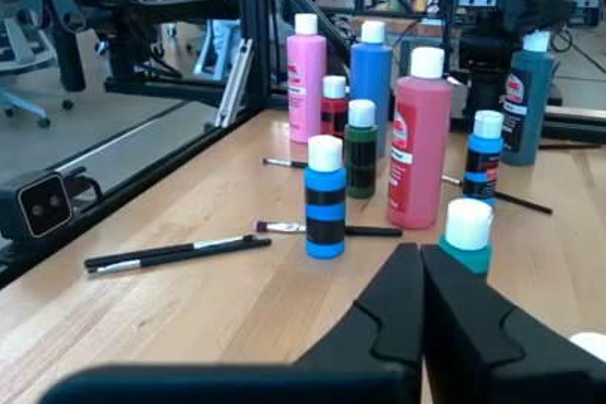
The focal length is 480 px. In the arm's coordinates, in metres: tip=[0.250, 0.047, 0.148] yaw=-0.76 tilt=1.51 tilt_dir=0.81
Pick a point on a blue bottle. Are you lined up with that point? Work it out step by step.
Blue bottle: pixel (325, 173)
Where the gripper would land if lowered vertically: below the picture
Offset right in the picture ≈ -0.049 m
Offset up in the picture ≈ 0.260 m
Picture right, in the arm's axes = (cos(yaw), sin(yaw)) = (cos(-0.76), sin(-0.76)) = (0.725, -0.689)
Picture up, in the arm's axes = (-sin(yaw), cos(yaw)) = (0.689, 0.725)
Move = offset right × picture right + offset up × picture up = -0.049 × (0.725, -0.689) + 0.260 × (0.689, 0.725) = (0.144, 0.222) m
Target = tip + move = (0.250, 0.047) + (0.144, 0.222) = (0.394, 0.269) m
Distance to move = √(0.144² + 0.222²) = 0.265 m
Lined up (within 0.02 m)? 0.265 ≥ 0.02, so no
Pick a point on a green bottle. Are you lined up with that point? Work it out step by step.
Green bottle: pixel (361, 112)
Where the gripper would land if lowered vertically: below the picture
Offset right in the picture ≈ -0.025 m
Offset up in the picture ≈ 0.378 m
Picture right, in the arm's axes = (cos(yaw), sin(yaw)) = (cos(-0.76), sin(-0.76)) = (0.725, -0.689)
Picture up, in the arm's axes = (-sin(yaw), cos(yaw)) = (0.689, 0.725)
Move = offset right × picture right + offset up × picture up = -0.025 × (0.725, -0.689) + 0.378 × (0.689, 0.725) = (0.242, 0.291) m
Target = tip + move = (0.250, 0.047) + (0.242, 0.291) = (0.492, 0.338) m
Distance to move = √(0.242² + 0.291²) = 0.378 m
Lined up (within 0.02 m)? 0.378 ≥ 0.02, so no
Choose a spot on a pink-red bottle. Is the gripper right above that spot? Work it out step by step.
Pink-red bottle: pixel (425, 91)
Where the gripper would land if lowered vertically: below the picture
Offset right in the picture ≈ 0.030 m
Offset up in the picture ≈ 0.306 m
Picture right, in the arm's axes = (cos(yaw), sin(yaw)) = (cos(-0.76), sin(-0.76)) = (0.725, -0.689)
Picture up, in the arm's axes = (-sin(yaw), cos(yaw)) = (0.689, 0.725)
Move = offset right × picture right + offset up × picture up = 0.030 × (0.725, -0.689) + 0.306 × (0.689, 0.725) = (0.233, 0.201) m
Target = tip + move = (0.250, 0.047) + (0.233, 0.201) = (0.483, 0.248) m
Distance to move = √(0.233² + 0.201²) = 0.308 m
Lined up (within 0.02 m)? 0.308 ≥ 0.02, so no
